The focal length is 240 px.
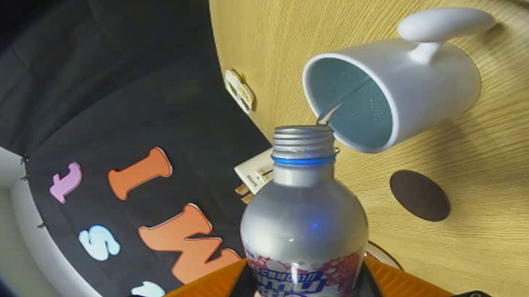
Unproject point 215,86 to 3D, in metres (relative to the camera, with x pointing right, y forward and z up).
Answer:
(-0.163, 0.765, 0.234)

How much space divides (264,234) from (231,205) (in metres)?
0.64

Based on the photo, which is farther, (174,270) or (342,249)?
(174,270)

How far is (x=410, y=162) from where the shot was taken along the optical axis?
19.0cm

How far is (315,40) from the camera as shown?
8.43 inches

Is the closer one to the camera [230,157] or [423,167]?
[423,167]

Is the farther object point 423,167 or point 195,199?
point 195,199

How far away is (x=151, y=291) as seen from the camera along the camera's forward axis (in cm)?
61.9

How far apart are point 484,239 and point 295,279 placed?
18.4 cm

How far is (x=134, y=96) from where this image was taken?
718mm

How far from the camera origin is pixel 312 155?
3.79 inches

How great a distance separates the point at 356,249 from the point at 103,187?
82.7 cm

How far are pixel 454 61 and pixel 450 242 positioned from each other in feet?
0.70

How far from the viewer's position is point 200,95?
75.6 centimetres

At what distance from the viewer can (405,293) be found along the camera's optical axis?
7.3 centimetres

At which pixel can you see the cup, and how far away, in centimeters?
[410,87], 8.1 centimeters

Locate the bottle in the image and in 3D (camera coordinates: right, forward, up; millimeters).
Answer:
(303, 227), at (15, 91, -36)

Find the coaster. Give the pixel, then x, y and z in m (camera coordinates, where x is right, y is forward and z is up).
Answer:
[419,196], at (0.153, 0.199, -0.050)

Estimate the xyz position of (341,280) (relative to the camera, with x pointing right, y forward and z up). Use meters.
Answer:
(0.036, 0.094, -0.072)

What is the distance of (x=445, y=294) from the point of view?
63mm
